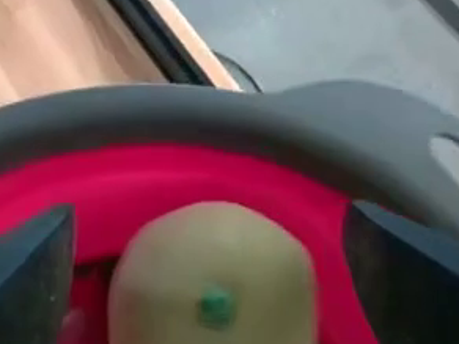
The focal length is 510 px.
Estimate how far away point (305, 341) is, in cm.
10.6
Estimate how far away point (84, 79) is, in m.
0.369
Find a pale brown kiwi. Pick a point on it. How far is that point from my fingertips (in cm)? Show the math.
Where the fingertips would meet: pixel (223, 230), depth ≈ 10.9 cm
Pale brown kiwi: pixel (212, 311), depth ≈ 10.0 cm
Ahead = object depth − fingertip depth = 10.0 − 10.9 = -0.9 cm
Right of the fingertips ≈ -0.3 cm
Down from the fingertips ≈ 1.5 cm
Distance = √(ahead² + right² + down²) = √((-0.9)² + (-0.3)² + 1.5²) = 1.8 cm
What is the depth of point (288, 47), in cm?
139.4
